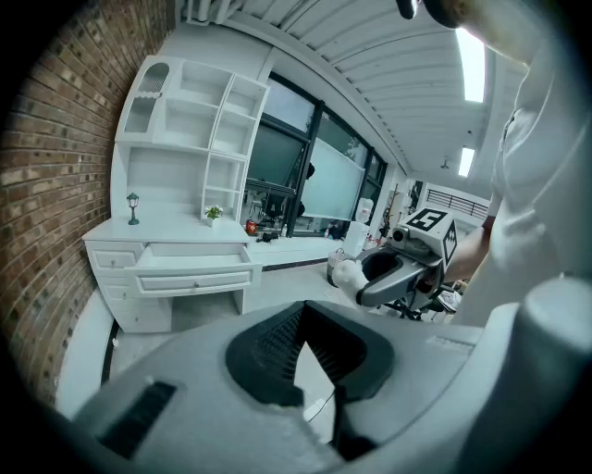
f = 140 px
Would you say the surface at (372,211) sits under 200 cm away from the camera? No.
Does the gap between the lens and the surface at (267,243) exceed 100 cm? Yes.
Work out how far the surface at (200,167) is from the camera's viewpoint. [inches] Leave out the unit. 39.7
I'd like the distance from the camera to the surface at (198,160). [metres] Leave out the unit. 0.978
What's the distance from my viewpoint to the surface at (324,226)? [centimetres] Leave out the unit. 273.1
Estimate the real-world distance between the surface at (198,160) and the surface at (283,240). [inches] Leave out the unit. 56.8
